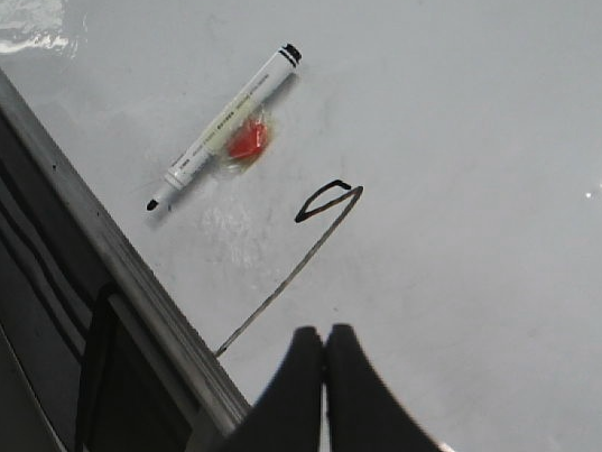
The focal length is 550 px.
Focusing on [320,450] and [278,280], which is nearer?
[320,450]

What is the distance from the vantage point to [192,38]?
0.42 metres

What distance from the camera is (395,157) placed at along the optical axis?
32.6 centimetres

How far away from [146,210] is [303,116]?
0.12 m

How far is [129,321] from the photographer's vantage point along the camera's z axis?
48.8 cm

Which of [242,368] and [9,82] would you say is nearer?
[242,368]

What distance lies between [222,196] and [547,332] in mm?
210

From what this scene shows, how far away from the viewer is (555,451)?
0.24 meters

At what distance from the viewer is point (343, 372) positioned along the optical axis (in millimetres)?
89

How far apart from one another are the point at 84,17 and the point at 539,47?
0.37m

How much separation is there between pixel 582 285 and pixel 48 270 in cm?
50.3

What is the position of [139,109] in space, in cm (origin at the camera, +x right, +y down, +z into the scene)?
(-12.1, -8.8, 41.8)

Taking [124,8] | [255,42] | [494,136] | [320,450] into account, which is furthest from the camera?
[124,8]

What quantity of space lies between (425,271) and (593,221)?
0.09m

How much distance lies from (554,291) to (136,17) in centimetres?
37.9

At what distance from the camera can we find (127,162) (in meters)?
0.40

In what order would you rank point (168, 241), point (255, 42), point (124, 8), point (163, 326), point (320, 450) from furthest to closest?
point (124, 8), point (255, 42), point (168, 241), point (163, 326), point (320, 450)

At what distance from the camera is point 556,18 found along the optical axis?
317mm

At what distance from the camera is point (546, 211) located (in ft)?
0.93

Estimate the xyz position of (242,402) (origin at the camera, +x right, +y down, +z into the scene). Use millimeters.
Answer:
(-32, 96, 304)

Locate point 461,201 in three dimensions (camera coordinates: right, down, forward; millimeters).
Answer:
(89, -14, 301)

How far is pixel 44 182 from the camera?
0.42 metres
